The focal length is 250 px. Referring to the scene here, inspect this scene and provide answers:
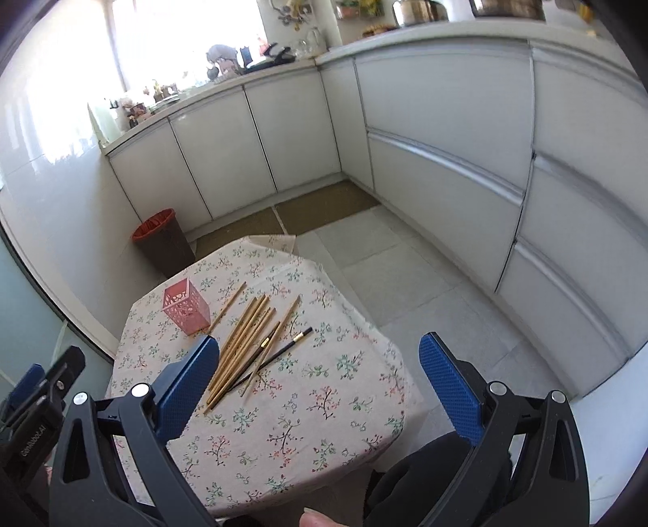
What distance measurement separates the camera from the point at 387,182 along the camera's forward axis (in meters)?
0.99

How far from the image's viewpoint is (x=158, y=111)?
3.673ft

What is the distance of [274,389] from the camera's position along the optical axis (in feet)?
1.27

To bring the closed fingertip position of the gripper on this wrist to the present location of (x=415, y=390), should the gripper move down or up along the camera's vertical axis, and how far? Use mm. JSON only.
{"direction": "down", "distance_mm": 151}

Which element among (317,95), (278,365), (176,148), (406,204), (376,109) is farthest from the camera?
(317,95)

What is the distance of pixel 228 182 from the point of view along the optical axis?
1236 mm

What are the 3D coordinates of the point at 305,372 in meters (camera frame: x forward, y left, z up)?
(0.402, 0.025, -0.177)

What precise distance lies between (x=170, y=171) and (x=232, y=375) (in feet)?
3.75

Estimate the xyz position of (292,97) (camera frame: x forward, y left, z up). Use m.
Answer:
(1.066, 0.140, 0.876)

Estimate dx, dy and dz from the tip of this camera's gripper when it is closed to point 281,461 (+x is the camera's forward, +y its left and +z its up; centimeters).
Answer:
(16.1, 5.9, -25.3)

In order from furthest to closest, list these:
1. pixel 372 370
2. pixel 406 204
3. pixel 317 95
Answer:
pixel 317 95 > pixel 406 204 > pixel 372 370

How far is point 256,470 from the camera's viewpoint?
282 millimetres

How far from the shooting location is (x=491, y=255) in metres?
0.57

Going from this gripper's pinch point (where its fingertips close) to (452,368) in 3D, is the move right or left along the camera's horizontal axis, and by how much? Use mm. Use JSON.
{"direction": "right", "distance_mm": 49}

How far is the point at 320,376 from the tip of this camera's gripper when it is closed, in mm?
297

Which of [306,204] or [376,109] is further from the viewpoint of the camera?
[306,204]

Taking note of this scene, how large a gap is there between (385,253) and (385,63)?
70.9 centimetres

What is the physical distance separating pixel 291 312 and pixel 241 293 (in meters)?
0.15

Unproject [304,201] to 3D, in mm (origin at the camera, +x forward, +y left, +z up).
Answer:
(1404, 87, 383)

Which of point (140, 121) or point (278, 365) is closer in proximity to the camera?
point (278, 365)

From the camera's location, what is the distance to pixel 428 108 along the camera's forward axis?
548mm

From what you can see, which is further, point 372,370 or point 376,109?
point 376,109

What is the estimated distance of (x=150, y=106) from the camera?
116.3cm

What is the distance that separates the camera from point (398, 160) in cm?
83.1

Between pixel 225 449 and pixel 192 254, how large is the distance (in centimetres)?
111.1

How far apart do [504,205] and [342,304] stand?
453 millimetres

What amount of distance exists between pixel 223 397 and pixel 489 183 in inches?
29.08
